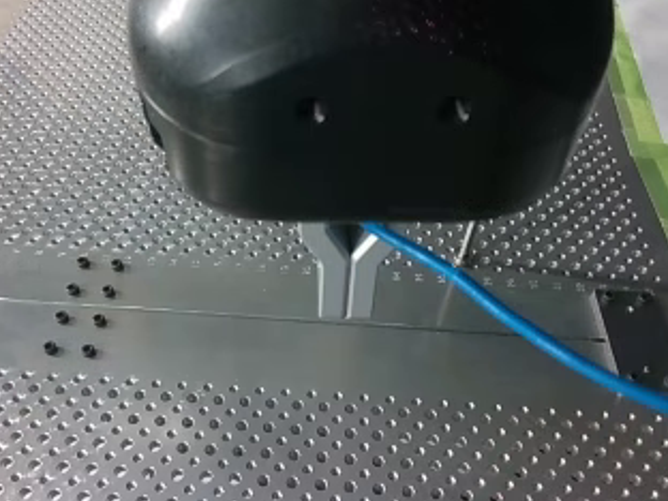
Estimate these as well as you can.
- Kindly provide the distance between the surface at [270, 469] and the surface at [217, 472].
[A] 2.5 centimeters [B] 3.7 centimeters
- [B] 3.7 centimeters
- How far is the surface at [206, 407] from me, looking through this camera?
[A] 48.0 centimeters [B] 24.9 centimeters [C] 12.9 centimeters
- [A] 48.0 centimeters
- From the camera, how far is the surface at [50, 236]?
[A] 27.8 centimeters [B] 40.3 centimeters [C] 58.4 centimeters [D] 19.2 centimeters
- [C] 58.4 centimeters
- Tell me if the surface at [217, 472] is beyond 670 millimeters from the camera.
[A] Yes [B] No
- [B] No
